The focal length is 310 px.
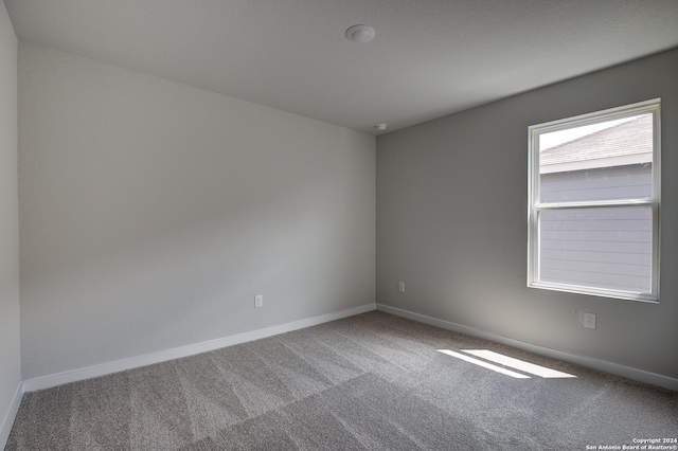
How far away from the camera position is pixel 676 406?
6.79 ft

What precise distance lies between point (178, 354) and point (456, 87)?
11.5ft

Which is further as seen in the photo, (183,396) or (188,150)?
(188,150)

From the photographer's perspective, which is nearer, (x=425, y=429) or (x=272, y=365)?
(x=425, y=429)

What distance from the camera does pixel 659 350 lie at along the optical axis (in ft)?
7.63

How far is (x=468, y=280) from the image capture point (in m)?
3.44

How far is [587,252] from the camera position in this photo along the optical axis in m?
2.72

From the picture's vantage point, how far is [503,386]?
2340mm

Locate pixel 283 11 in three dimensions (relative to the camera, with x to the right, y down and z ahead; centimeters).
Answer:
(-33, -128, 186)

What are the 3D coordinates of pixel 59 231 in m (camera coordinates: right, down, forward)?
(-2.07, 0.04, 2.30)

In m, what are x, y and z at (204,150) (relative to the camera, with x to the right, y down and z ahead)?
(-1.28, -0.72, 2.97)

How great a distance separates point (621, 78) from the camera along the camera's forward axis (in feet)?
8.11

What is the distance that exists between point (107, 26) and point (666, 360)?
4546mm

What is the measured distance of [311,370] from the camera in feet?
8.50

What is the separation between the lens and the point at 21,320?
2172mm

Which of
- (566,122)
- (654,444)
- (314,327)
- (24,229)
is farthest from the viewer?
(314,327)

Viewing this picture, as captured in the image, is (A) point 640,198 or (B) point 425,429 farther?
(A) point 640,198

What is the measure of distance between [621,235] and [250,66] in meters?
3.32

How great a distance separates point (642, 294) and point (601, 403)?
96 centimetres

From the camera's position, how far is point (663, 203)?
7.57 ft

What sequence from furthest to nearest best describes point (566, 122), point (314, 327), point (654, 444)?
1. point (314, 327)
2. point (566, 122)
3. point (654, 444)

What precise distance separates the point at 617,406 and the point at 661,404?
30cm

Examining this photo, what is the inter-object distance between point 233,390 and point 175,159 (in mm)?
2014
